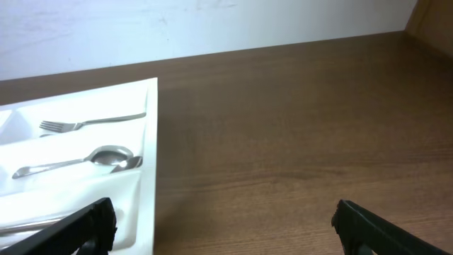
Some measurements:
Q1. Report fingertip-to-metal utensil seen at column 107, row 155 range. In centimetres, please. Reply in plain English.
A1. I'd put it at 32.4 cm.

